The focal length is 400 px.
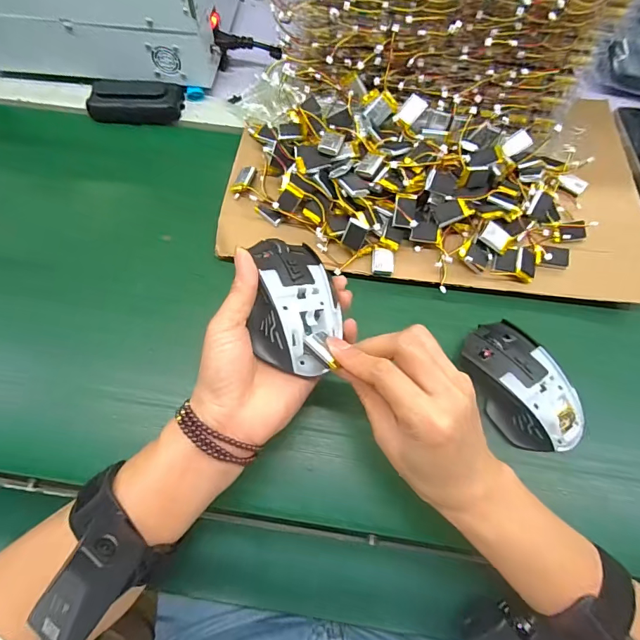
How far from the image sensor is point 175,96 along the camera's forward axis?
470mm

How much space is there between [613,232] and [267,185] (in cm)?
35.2

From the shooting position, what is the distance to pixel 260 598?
11.92 inches

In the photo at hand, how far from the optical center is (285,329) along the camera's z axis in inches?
10.80

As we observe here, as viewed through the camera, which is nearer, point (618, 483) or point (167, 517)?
point (167, 517)

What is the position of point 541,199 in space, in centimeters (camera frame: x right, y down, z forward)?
(22.0, -12.1, 39.9)

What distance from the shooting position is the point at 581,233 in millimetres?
401

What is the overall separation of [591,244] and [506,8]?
234mm

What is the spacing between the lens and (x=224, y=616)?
42.9cm

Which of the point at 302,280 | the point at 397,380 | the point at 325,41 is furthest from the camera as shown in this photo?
the point at 325,41

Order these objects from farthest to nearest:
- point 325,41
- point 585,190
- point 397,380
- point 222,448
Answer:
point 585,190 → point 325,41 → point 222,448 → point 397,380

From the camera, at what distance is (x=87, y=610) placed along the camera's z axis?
0.214 meters

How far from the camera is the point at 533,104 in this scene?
417 mm

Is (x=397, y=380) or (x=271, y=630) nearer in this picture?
(x=397, y=380)

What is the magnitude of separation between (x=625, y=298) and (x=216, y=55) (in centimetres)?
52.2

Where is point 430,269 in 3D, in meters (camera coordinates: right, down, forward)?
(0.108, -0.051, 0.395)

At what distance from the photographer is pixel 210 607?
0.435m

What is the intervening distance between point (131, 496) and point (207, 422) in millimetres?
63

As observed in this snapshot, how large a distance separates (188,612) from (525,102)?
0.643m

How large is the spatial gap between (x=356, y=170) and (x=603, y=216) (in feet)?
0.836

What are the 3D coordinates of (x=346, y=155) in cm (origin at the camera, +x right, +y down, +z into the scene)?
(2.6, -16.2, 38.7)

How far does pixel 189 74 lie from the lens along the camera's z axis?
46.9cm
